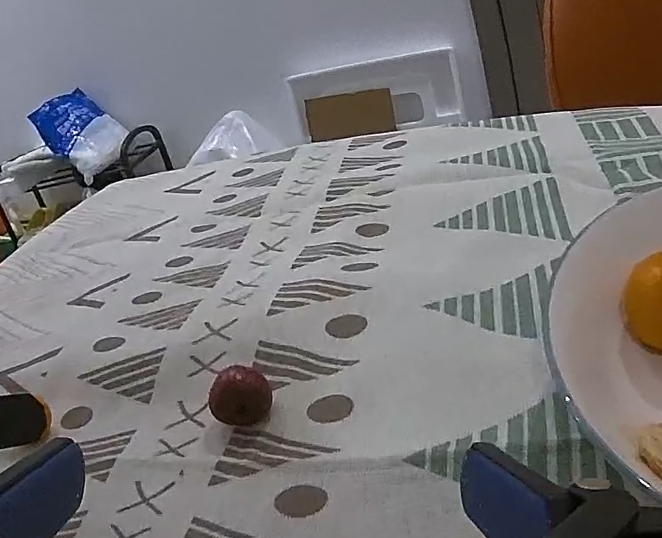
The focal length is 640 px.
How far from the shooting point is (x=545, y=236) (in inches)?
12.21

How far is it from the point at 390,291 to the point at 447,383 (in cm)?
7.0

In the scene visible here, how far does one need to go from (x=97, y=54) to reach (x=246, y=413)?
1.890 metres

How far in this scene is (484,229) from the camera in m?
0.331

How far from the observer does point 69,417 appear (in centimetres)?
28.2

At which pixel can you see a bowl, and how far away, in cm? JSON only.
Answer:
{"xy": [596, 259], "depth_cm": 23.0}

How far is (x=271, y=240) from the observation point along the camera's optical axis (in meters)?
0.387

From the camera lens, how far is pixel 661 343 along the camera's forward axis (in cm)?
20.6

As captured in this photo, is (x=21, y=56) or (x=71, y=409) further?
(x=21, y=56)

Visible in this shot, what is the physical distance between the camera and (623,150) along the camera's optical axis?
372mm

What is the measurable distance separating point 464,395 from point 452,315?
0.163 ft

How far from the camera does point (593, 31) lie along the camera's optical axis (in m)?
0.586

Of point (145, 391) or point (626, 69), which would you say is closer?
point (145, 391)

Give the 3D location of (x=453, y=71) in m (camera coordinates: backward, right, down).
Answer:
(-1.596, 0.324, -0.511)

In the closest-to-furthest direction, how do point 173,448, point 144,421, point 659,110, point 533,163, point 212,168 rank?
point 173,448 < point 144,421 < point 533,163 < point 659,110 < point 212,168

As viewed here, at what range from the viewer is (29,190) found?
6.367 feet

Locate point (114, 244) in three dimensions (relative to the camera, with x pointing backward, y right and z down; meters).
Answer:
(-0.458, -0.160, -0.019)

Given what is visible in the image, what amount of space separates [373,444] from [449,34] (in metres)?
1.534
